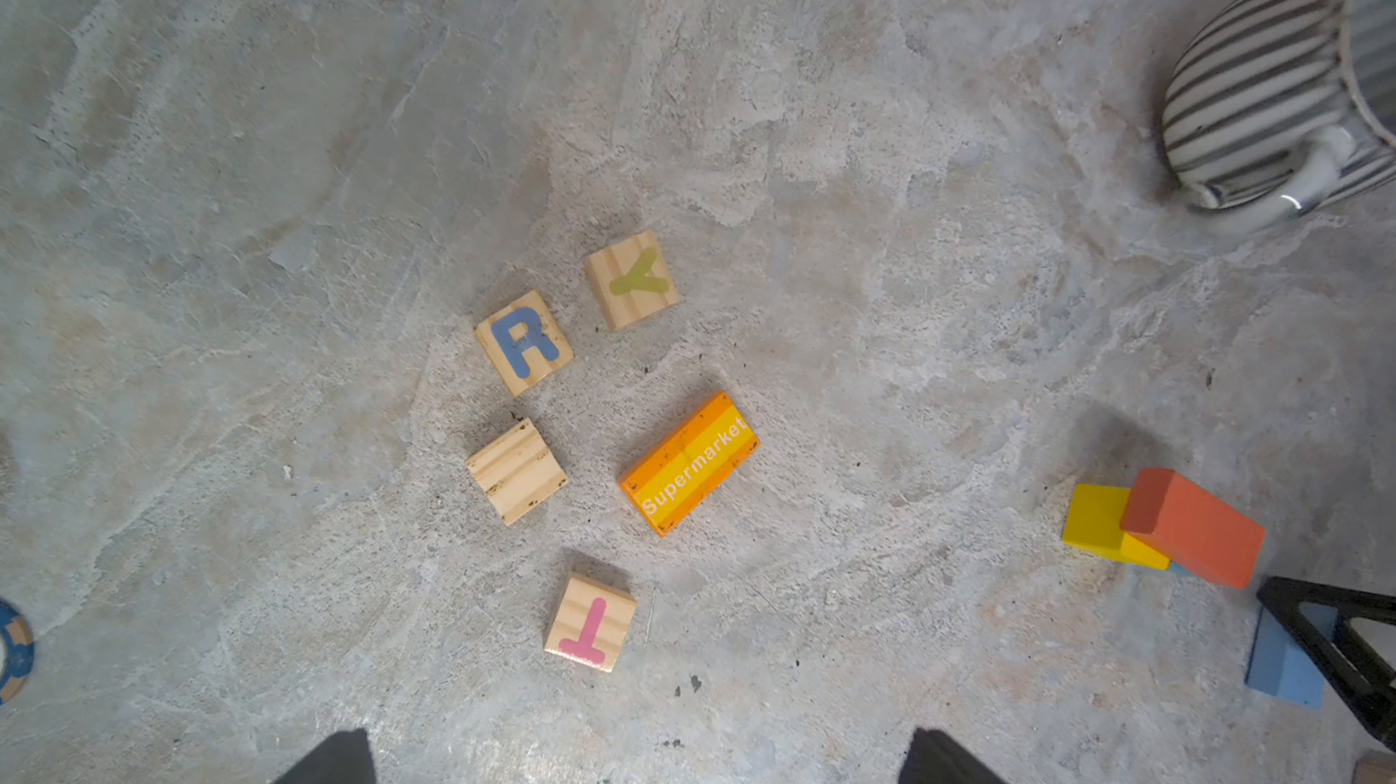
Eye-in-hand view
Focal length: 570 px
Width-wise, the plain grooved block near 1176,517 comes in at 3.3 centimetres.
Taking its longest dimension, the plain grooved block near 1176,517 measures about 6.5 centimetres.
